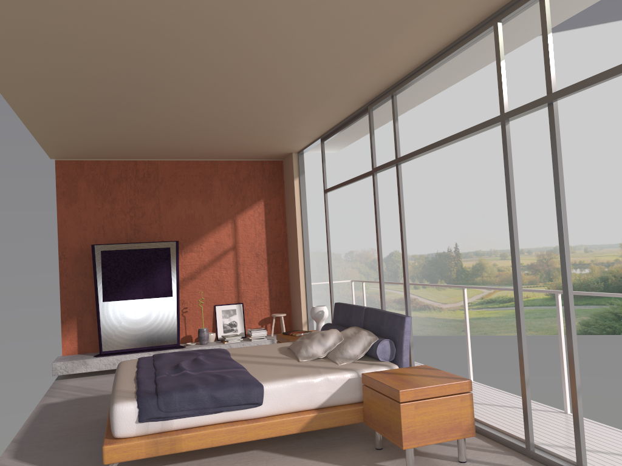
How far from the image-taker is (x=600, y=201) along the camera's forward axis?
21965 millimetres

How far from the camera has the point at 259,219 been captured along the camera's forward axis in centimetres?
886

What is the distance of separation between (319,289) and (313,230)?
9.51ft

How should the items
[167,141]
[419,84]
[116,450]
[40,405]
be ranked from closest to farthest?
[116,450], [419,84], [40,405], [167,141]

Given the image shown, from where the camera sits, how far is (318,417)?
160 inches

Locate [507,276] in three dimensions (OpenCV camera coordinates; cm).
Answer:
(846, 190, 2320)

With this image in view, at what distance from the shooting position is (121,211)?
26.9 feet

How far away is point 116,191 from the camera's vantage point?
8195 millimetres

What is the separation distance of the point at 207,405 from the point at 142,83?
292 cm

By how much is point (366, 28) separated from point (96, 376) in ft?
19.9

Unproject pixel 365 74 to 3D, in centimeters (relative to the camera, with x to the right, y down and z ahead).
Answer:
(52, -148, 505)

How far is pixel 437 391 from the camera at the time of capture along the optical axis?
144 inches

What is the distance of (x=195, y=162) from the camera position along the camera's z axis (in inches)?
338

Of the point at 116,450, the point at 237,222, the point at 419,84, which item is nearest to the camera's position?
the point at 116,450

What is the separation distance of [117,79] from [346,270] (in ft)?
70.8

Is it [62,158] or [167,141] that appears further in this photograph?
[62,158]

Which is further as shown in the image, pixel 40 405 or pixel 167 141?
pixel 167 141

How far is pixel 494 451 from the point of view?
3904mm

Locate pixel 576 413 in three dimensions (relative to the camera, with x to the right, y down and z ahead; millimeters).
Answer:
(1657, 1129, 3366)

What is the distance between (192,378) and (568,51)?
23.5 meters

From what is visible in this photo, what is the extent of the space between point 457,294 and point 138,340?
732 inches

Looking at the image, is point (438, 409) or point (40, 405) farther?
point (40, 405)

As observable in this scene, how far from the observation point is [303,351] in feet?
16.1
